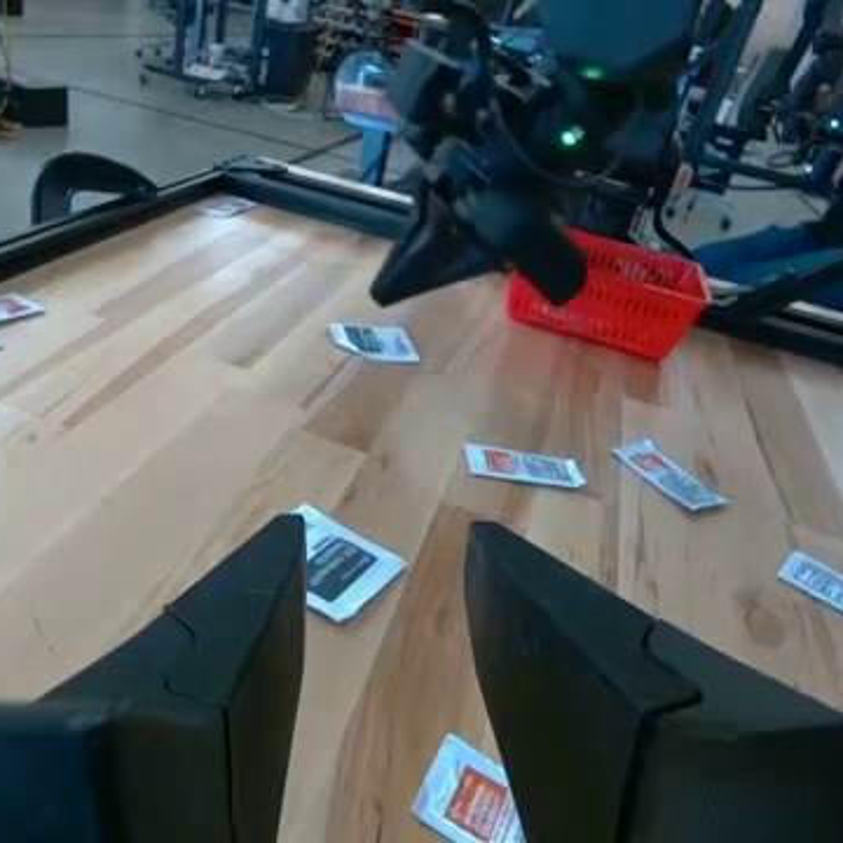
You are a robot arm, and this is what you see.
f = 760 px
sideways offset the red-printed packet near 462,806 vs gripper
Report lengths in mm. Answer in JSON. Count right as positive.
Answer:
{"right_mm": 31}
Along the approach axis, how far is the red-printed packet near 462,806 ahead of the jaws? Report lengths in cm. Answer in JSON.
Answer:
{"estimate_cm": 8.7}
